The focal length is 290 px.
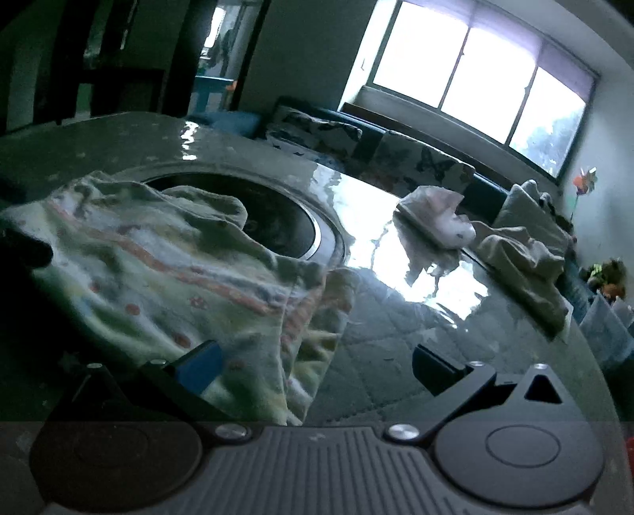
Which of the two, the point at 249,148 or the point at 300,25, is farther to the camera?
the point at 300,25

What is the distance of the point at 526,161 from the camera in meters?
2.040

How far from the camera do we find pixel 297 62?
1690 mm

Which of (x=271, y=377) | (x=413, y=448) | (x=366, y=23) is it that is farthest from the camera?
(x=366, y=23)

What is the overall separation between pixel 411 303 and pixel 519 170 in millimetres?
2617

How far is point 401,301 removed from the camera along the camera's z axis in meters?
0.268

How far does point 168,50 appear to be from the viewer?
1838 millimetres

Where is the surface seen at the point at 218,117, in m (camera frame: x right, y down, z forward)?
(-0.537, -0.852, 1.379)

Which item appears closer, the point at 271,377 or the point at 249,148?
the point at 271,377

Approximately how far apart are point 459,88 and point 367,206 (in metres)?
2.498

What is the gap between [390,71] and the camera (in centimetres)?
214.8

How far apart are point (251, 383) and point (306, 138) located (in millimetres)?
1809

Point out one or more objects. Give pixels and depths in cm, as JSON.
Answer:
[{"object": "beige crumpled garment", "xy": [523, 254], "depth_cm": 40.8}]

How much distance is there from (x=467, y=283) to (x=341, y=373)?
25.3 cm

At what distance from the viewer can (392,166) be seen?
1658 mm

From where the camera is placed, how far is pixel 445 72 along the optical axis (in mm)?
1986

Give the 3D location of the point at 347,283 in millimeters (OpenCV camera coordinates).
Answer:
(23, 7, 226)

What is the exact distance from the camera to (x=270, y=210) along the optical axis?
344mm
